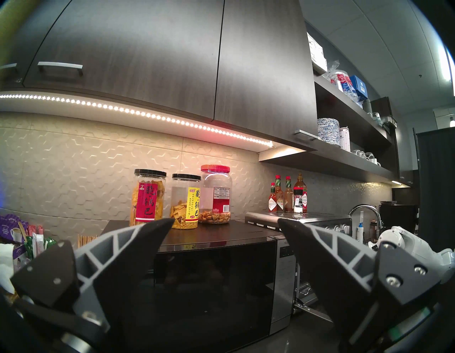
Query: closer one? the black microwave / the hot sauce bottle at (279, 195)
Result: the black microwave
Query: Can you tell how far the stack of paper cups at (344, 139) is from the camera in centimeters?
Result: 97.1 cm
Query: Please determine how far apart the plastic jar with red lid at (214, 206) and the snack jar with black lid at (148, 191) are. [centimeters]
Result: 24.8 cm
